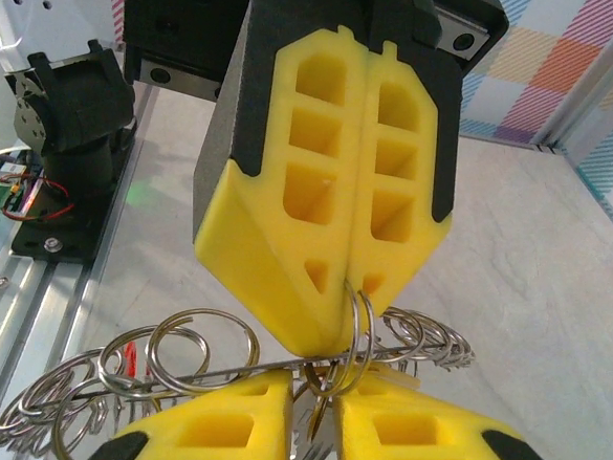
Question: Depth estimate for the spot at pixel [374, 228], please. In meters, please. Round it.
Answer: 0.09 m

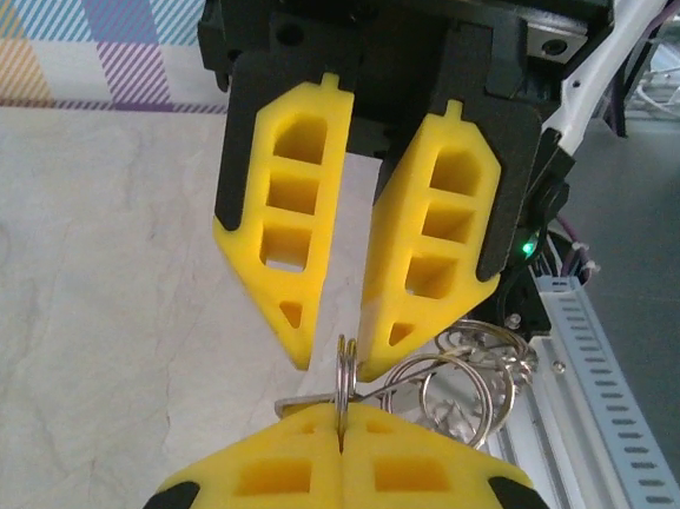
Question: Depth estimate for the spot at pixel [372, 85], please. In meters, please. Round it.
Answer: 0.12 m

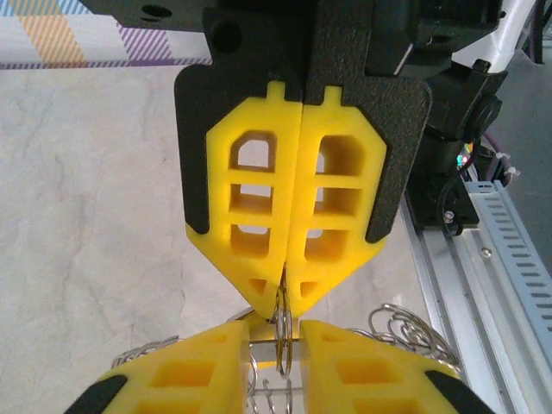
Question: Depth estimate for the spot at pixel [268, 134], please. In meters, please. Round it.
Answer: 0.07 m

